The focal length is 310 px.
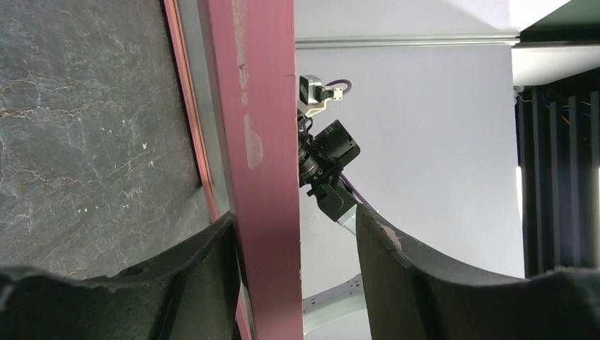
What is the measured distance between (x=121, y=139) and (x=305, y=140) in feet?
0.914

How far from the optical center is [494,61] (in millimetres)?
1009

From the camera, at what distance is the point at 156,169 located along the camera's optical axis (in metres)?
0.369

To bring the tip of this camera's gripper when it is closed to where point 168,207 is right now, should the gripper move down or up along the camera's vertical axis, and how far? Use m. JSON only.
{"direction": "down", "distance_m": 0.029}

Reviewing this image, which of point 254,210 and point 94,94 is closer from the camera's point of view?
point 254,210

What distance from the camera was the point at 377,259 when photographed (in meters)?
0.100

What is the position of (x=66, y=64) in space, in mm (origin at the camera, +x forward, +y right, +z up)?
(228, -179, 81)

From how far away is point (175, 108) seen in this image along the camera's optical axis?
1.448 feet

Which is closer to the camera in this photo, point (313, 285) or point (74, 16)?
point (74, 16)

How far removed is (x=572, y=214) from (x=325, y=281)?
8.412ft

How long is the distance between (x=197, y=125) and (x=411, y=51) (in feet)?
2.586

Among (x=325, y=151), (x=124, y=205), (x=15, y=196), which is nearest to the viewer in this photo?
(x=15, y=196)

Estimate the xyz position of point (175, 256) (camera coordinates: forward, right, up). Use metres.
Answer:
(0.085, -0.036, -0.024)

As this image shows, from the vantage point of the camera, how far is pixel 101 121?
26.6 centimetres

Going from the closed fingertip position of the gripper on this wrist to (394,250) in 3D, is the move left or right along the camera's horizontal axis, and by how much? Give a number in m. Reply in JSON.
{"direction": "right", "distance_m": 0.027}

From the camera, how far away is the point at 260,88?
8.0 centimetres

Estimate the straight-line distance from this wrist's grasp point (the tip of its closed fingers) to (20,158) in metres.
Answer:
0.179

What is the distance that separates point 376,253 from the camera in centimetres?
10.2

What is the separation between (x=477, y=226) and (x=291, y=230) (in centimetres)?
109.0

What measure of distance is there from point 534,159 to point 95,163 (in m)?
3.195

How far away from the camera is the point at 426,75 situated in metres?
1.002

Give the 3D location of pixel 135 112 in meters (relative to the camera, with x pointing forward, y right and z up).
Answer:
(0.327, -0.182, 0.062)

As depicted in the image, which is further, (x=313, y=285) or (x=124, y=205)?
(x=313, y=285)

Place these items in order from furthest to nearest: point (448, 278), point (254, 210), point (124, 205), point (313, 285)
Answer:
1. point (313, 285)
2. point (124, 205)
3. point (254, 210)
4. point (448, 278)

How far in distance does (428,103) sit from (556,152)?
223.0cm

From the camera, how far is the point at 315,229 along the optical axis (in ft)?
3.267

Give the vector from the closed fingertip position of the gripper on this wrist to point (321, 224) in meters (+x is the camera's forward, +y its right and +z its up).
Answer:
(0.847, 0.056, -0.156)
